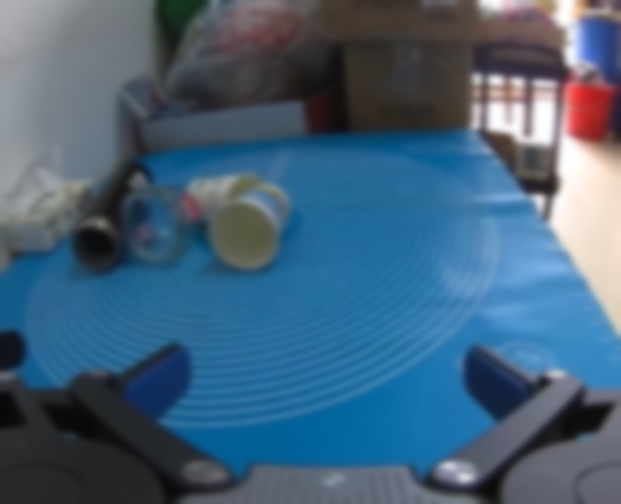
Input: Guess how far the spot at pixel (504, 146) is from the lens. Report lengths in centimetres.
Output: 81.9 centimetres.
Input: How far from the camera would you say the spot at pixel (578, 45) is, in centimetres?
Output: 192.7 centimetres.
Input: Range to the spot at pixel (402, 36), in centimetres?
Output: 63.6 centimetres.
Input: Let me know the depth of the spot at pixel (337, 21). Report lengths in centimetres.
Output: 64.3 centimetres.
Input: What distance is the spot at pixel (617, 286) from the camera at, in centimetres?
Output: 97.4 centimetres.
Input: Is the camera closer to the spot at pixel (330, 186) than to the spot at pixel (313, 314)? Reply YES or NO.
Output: NO.
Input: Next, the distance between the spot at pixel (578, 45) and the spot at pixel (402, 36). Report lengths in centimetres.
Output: 209.4 centimetres.
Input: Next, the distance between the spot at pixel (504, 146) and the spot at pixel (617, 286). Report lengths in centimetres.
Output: 57.5 centimetres.
